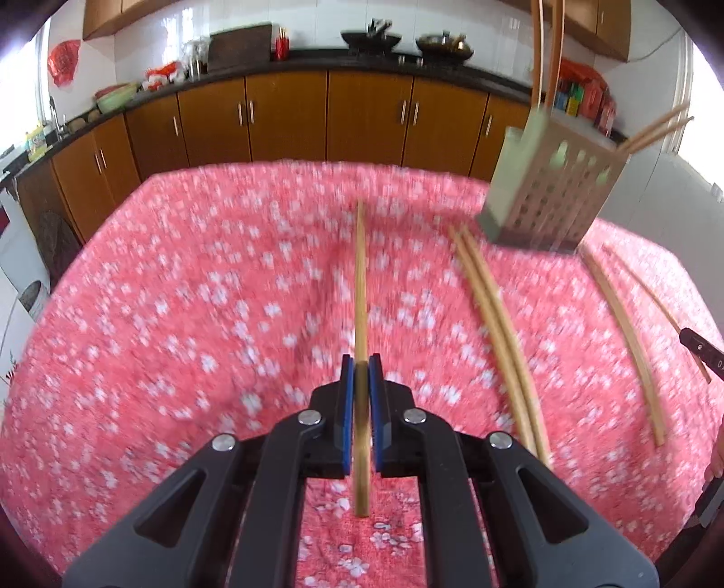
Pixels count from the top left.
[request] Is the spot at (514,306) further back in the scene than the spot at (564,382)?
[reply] Yes.
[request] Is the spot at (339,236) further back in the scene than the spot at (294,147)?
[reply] No.
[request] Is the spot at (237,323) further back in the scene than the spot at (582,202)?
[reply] No.
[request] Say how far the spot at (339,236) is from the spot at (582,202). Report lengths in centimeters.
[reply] 25.7 centimetres.
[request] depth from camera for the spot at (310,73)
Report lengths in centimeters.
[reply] 94.2 centimetres.
